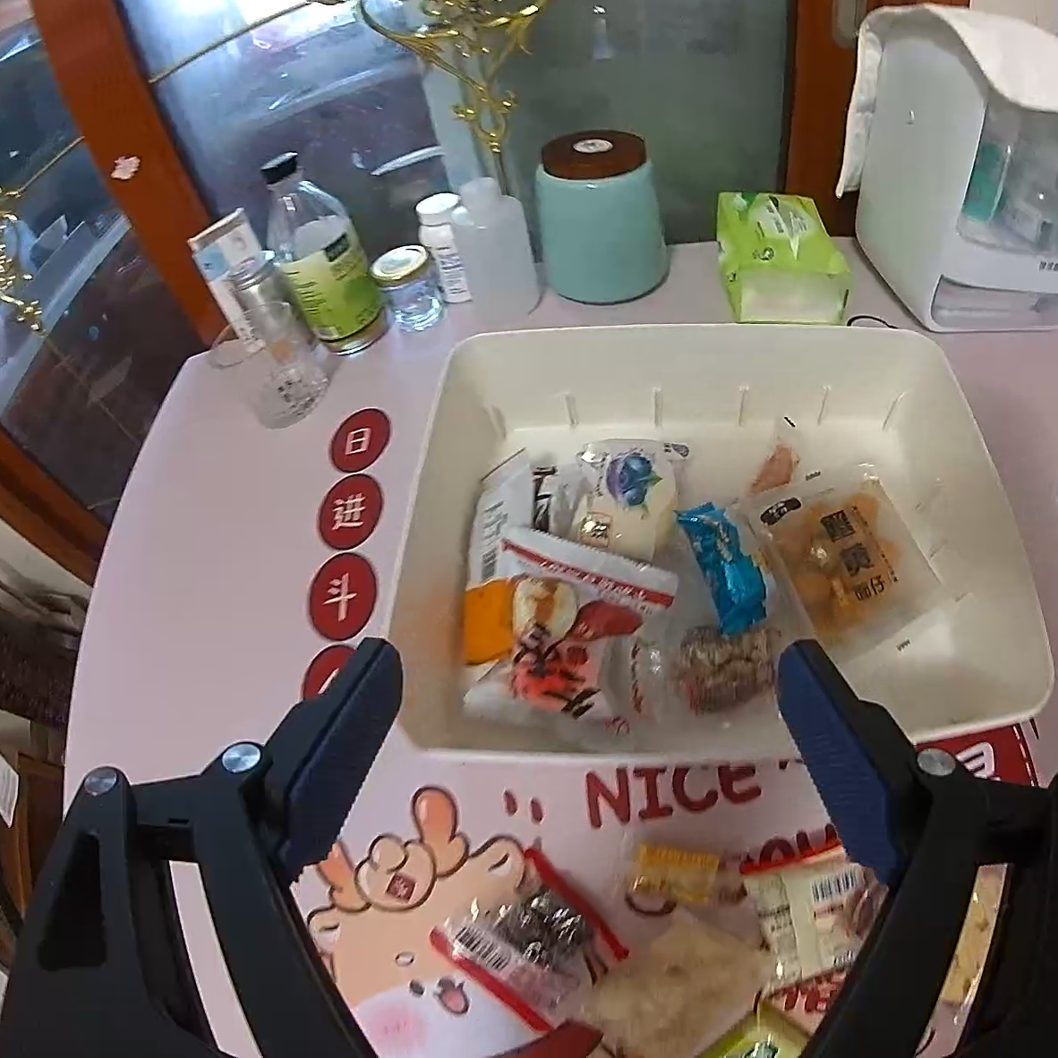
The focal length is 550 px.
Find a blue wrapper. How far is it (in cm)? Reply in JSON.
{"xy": [726, 567], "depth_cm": 27.7}
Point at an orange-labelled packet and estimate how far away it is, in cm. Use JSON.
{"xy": [841, 556], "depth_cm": 27.0}
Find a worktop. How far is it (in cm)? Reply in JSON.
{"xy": [211, 523], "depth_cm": 38.6}
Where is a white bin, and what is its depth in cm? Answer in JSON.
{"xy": [998, 537], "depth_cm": 23.1}
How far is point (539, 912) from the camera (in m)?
0.21
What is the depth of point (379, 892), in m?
0.23
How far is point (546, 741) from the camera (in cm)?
26.7
